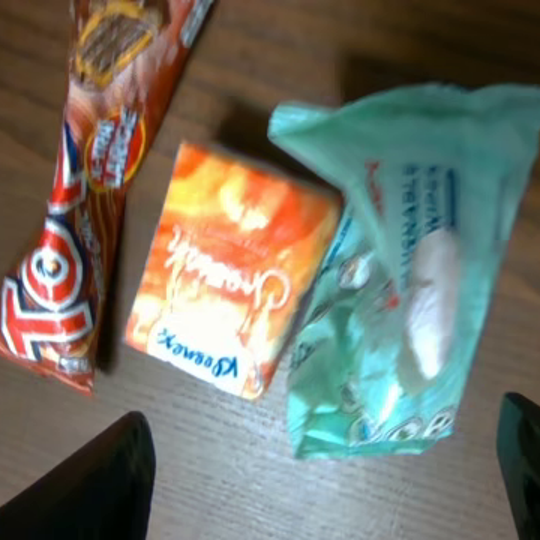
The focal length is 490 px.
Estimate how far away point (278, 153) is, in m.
0.17
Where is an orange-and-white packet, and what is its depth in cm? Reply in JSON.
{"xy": [248, 222], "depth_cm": 14.8}
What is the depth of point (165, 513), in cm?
21.5
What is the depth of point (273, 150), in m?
0.17
